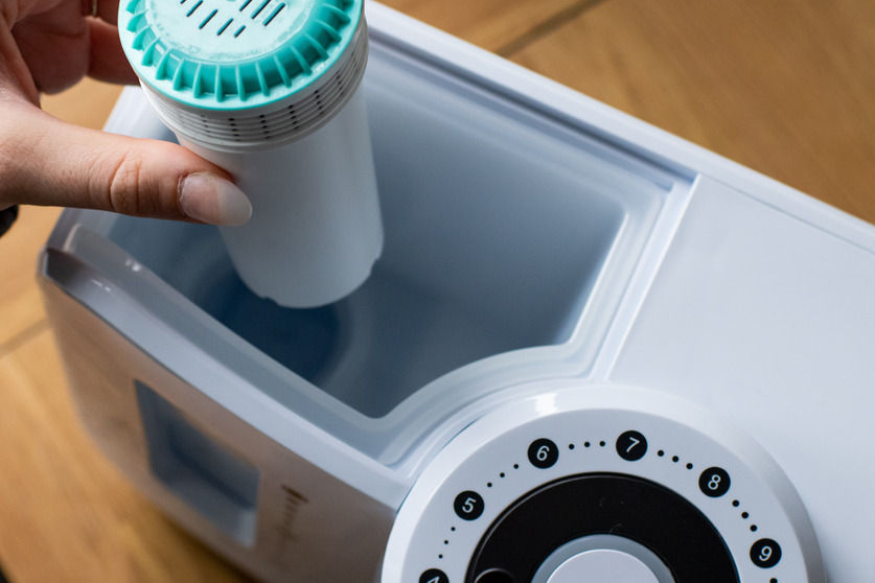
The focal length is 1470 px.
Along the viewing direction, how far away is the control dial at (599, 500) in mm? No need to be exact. I'd say 439 millimeters.
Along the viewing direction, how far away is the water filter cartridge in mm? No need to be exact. I'd say 386 millimeters.
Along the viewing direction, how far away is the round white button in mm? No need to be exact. I'd say 429 millimeters.
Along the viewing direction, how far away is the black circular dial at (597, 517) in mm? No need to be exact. I'd say 437 millimeters.
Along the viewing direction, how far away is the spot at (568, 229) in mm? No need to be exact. I'd say 520 millimeters.
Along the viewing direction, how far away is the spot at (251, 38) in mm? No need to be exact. I'd say 388 millimeters.
